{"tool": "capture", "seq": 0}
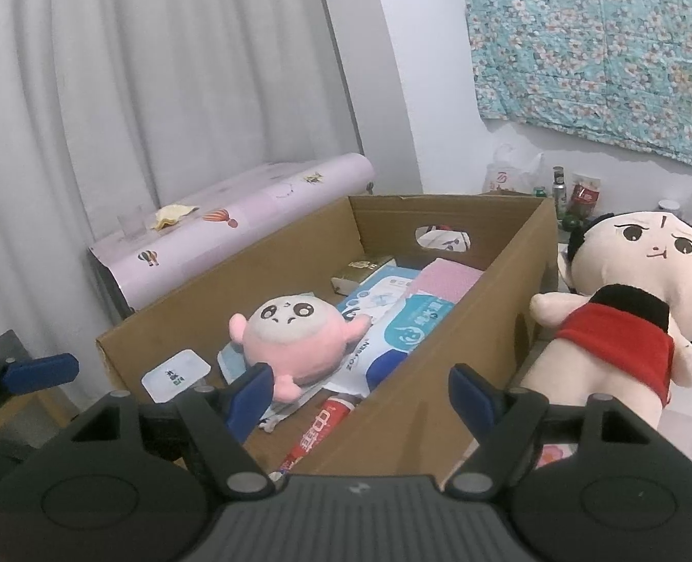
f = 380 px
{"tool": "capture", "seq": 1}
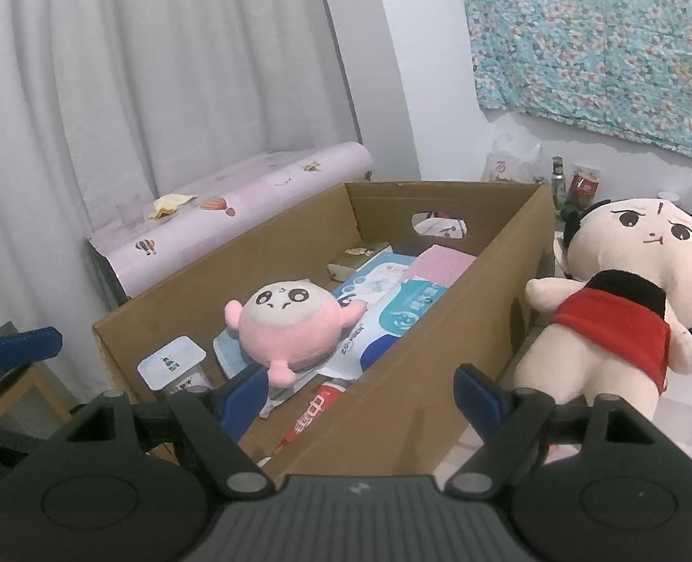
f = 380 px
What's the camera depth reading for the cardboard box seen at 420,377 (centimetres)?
approx. 18 centimeters
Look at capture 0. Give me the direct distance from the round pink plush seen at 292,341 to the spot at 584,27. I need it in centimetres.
approx. 163 centimeters
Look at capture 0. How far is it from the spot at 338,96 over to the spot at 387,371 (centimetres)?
approx. 145 centimeters
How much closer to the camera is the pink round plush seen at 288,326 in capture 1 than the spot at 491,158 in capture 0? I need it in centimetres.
137 centimeters
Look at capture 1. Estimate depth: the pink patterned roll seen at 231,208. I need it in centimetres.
approx. 85 centimeters
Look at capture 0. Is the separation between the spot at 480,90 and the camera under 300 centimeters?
yes
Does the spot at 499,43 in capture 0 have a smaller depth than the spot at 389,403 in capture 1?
no
